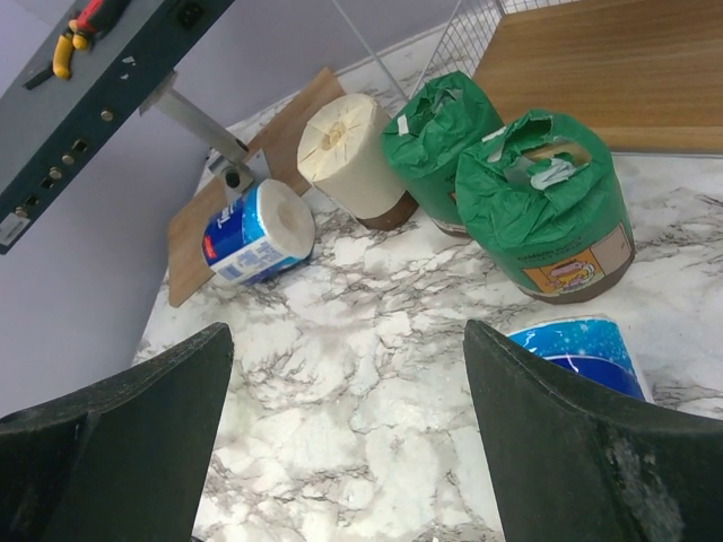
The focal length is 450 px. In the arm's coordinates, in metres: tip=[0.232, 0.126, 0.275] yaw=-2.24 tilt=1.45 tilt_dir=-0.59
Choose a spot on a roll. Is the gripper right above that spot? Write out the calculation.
Roll: at (340, 157)
Going straight down, the gripper lands at: (562, 447)
Offset right in the image ≈ -0.121 m
Offset up in the image ≈ 0.278 m
Image right, in the arm's axes = (cos(yaw), sin(yaw)) = (cos(-2.24), sin(-2.24)) = (-0.620, -0.784)
Image up, in the arm's axes = (-sin(yaw), cos(yaw)) = (0.784, -0.620)
Move = offset right · image right + offset up · image up = -0.121 · (-0.620, -0.784) + 0.278 · (0.784, -0.620) = (0.293, -0.077) m
Goal = tip + move = (0.232, 0.126) + (0.293, -0.077) = (0.525, 0.049) m
Distance to move = √(0.293² + (-0.077)²) = 0.303 m
Lined up (within 0.02 m)? 0.303 ≥ 0.02, so no
